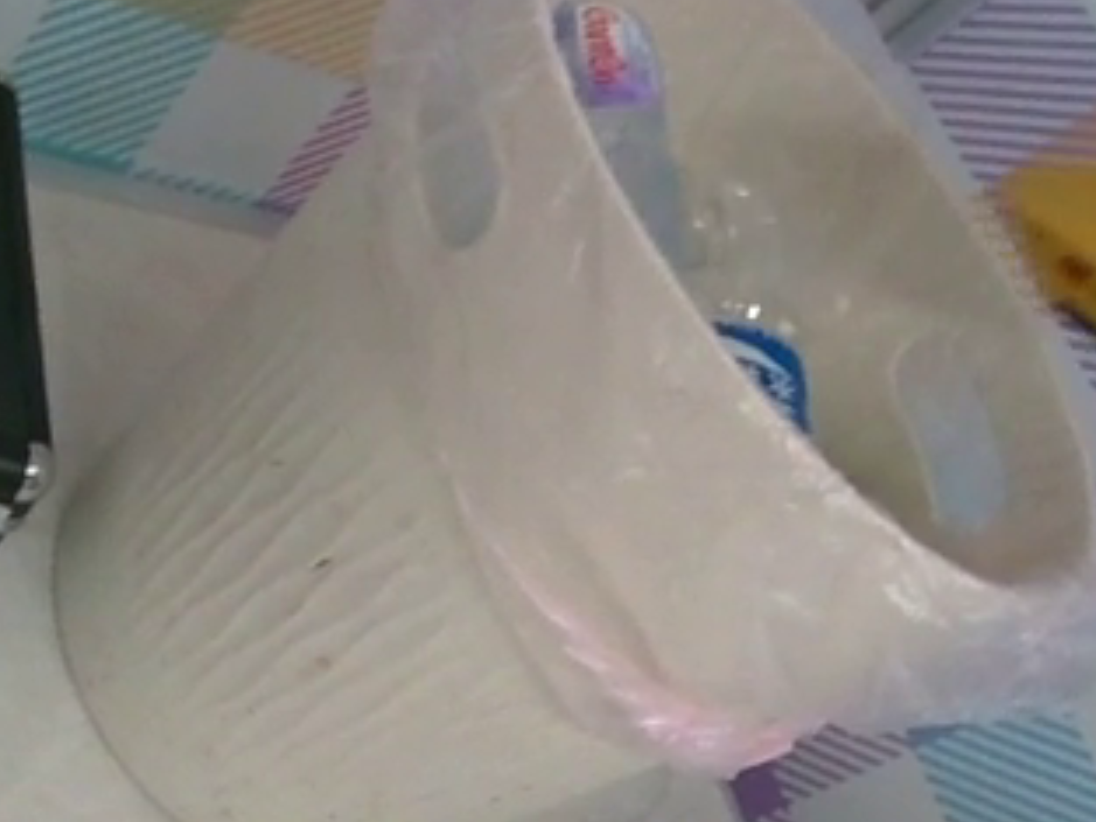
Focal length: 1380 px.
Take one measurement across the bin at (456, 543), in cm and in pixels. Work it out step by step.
Real size ≈ 32.5 cm
Edge pixels: (132, 429), (980, 215)
Size in pixels = √((980 - 132)² + (429 - 215)²) = 875 px
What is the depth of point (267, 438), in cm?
42.6
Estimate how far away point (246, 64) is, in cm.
67.6
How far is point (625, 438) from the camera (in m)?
0.335
